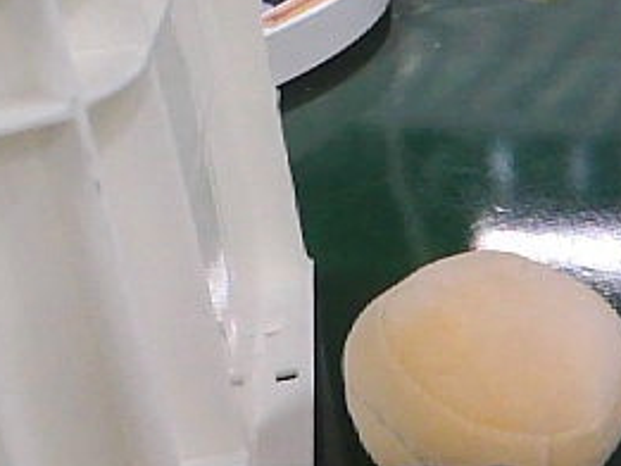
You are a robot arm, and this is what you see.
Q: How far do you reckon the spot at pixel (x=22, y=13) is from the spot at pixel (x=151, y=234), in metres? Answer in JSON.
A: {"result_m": 0.054}
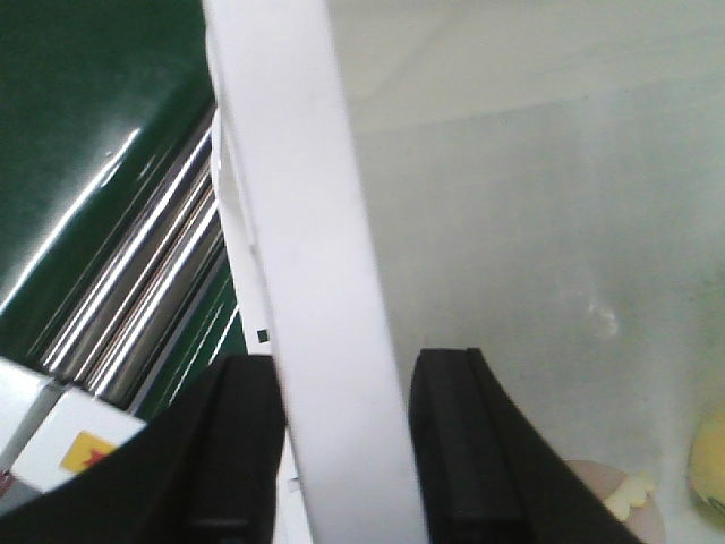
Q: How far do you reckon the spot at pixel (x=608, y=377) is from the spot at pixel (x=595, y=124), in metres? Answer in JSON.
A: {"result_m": 0.149}
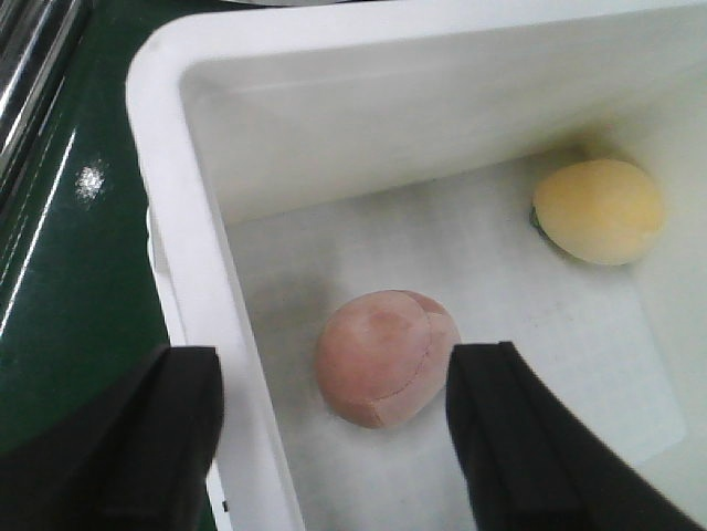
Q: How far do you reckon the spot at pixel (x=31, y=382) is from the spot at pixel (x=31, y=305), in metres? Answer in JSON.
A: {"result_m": 0.046}
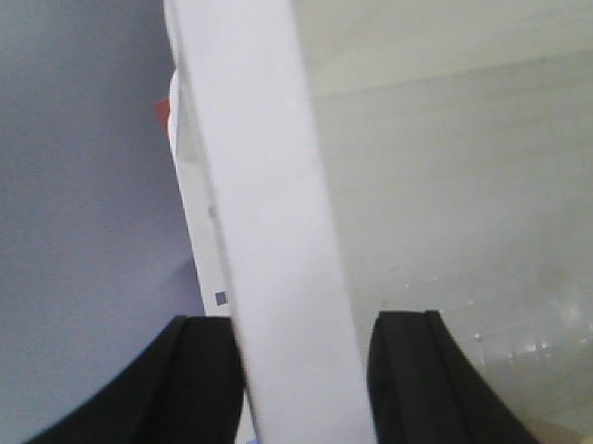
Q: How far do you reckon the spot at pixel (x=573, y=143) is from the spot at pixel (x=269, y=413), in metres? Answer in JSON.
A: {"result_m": 0.324}
